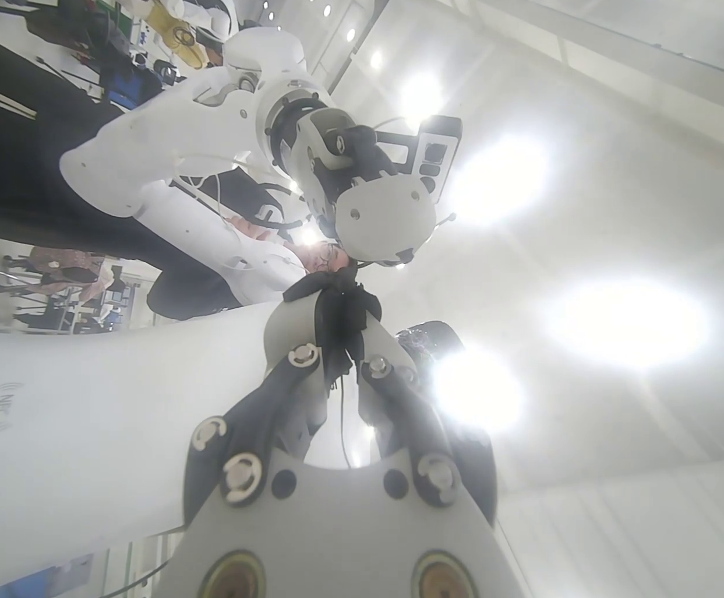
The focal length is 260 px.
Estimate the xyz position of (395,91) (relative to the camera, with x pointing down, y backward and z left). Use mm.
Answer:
(-4630, -5854, -709)

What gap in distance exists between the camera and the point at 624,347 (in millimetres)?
4091

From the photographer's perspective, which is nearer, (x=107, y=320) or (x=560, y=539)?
(x=107, y=320)

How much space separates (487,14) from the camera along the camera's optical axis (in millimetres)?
4864

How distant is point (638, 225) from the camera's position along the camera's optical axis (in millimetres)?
3913

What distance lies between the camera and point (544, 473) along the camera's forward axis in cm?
456.7

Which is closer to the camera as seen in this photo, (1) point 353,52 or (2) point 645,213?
(2) point 645,213

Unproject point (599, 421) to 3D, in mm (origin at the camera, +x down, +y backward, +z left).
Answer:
(1886, -4239, -3616)

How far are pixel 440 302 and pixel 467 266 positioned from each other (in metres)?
0.848

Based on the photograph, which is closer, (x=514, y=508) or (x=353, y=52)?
(x=514, y=508)

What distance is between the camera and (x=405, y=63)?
5767 mm

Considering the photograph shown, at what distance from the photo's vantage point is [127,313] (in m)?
4.092

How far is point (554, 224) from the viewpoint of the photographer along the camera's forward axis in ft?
14.426

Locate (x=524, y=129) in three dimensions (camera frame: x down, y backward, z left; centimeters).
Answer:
(-290.4, -463.6, -275.3)

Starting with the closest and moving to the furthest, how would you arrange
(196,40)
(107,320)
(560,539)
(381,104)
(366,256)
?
(366,256), (196,40), (107,320), (560,539), (381,104)

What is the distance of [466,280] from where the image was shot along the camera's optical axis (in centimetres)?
505.3

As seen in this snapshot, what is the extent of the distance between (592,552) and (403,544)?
655.7 centimetres

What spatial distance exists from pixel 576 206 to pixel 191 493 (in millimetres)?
5564

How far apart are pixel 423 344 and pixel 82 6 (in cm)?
355.3

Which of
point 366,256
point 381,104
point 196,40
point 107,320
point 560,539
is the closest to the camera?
point 366,256

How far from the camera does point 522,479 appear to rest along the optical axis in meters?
4.715

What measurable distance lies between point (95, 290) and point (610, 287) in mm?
7076

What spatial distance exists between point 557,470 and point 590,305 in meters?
2.748
